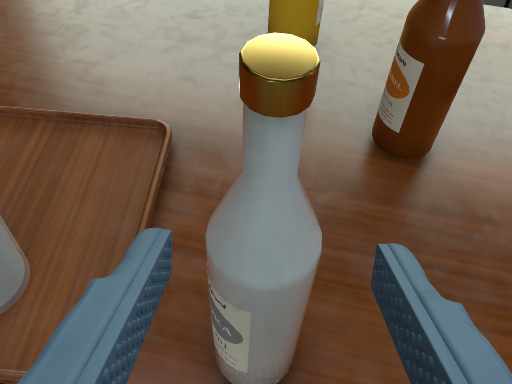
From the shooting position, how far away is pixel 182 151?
0.55 m

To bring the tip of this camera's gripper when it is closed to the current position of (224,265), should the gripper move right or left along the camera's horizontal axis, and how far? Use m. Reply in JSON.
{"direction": "left", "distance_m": 0.022}

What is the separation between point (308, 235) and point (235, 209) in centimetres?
4.1

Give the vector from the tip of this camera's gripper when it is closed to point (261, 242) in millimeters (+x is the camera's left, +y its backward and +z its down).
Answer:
(3, -68, 2)

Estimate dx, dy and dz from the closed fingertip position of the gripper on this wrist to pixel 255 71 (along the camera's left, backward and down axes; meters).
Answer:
(0.006, -0.003, -0.065)

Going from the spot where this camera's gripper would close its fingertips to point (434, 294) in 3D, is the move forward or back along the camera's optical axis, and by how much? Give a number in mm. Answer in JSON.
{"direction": "back", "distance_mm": 36}

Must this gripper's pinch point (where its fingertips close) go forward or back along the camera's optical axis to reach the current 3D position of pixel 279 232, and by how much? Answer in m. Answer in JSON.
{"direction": "forward", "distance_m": 0.066}

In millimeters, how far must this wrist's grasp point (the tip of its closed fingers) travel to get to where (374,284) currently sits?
35

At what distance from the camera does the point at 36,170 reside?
1.703ft

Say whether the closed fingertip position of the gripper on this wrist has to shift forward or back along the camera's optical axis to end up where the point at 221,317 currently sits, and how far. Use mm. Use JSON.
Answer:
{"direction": "forward", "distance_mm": 136}

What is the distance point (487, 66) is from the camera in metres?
0.67

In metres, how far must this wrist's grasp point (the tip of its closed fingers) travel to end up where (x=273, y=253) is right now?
0.07

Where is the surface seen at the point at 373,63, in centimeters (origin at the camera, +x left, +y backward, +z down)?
(-16.1, -66.5, -17.6)

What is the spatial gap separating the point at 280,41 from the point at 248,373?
10.25 inches

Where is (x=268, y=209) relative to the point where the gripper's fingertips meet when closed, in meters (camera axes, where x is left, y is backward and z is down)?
(0.000, -0.058, -0.015)

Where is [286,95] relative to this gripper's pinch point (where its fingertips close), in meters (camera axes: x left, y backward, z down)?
(-0.005, -0.006, -0.057)

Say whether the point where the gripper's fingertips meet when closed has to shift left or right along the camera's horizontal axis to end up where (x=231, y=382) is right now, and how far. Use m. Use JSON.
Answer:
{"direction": "left", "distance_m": 0.025}

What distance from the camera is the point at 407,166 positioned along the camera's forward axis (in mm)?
549

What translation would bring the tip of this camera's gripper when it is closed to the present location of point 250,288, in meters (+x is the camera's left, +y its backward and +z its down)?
(0.009, -0.086, 0.027)

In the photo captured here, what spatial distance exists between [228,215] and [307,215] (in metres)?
0.04
